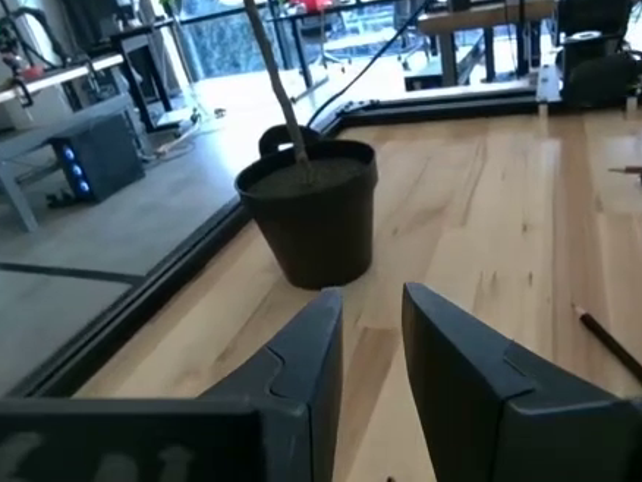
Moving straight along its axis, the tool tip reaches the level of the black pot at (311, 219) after 24 centimetres.
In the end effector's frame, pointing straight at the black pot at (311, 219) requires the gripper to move down.
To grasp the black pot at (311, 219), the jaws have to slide left.
